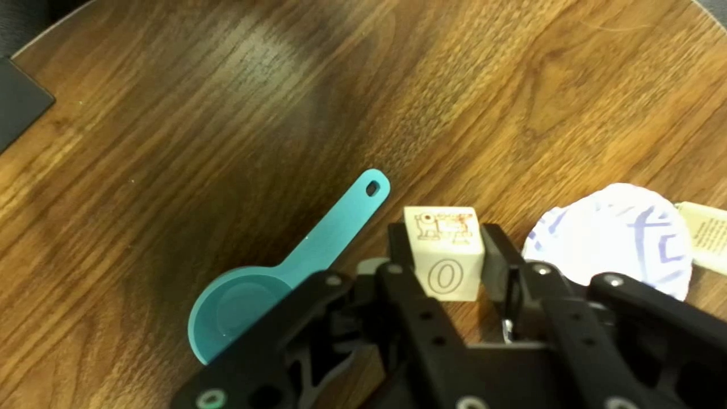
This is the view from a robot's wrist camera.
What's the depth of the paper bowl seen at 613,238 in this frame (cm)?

30.7

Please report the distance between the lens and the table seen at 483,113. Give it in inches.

10.5

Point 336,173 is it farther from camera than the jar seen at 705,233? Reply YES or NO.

NO

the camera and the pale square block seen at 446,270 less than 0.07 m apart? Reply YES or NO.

NO

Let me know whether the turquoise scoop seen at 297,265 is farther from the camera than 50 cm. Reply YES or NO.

NO

